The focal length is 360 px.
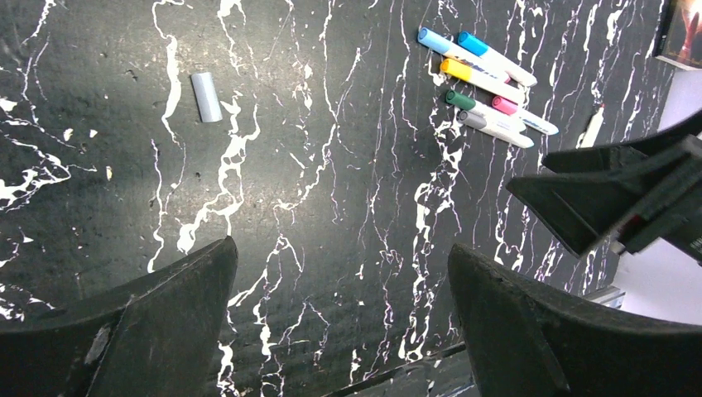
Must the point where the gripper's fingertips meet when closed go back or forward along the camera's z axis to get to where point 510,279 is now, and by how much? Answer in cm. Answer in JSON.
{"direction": "back", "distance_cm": 5.0}

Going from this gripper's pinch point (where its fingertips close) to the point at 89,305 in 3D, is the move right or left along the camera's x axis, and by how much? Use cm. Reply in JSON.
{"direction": "left", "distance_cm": 5.6}

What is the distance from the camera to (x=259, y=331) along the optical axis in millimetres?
298

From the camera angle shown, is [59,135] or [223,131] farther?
[223,131]

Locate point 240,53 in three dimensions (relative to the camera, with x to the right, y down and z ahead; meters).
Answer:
(-0.069, -0.098, 0.235)

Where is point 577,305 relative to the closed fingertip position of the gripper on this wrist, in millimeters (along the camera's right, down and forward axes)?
(55, 5, -68)

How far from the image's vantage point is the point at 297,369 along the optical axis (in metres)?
0.330

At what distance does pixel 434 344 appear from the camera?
1.408 ft

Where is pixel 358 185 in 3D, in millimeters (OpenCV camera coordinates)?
(12, -14, 312)

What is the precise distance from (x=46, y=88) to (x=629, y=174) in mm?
350

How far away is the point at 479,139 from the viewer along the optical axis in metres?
0.377

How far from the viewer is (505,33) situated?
35.7 cm

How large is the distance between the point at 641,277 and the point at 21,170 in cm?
89.8

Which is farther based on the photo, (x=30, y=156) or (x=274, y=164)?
(x=274, y=164)

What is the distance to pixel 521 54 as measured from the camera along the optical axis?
377 millimetres

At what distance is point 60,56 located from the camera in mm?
189

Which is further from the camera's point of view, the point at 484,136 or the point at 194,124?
the point at 484,136

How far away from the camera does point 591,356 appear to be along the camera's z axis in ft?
0.204

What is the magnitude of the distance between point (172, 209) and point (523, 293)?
0.219 m

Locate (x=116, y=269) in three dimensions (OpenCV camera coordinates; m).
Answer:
(-0.148, 0.044, 0.230)

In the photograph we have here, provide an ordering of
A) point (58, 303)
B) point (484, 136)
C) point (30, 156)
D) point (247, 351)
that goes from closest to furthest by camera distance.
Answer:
point (30, 156) → point (58, 303) → point (247, 351) → point (484, 136)

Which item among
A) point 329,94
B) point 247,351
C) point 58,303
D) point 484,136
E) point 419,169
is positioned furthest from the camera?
point 484,136

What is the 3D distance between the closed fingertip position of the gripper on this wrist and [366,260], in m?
0.194

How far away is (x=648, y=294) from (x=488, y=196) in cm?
52.1

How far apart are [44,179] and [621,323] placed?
260 millimetres

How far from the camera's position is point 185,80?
222 mm

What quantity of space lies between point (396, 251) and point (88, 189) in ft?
0.840
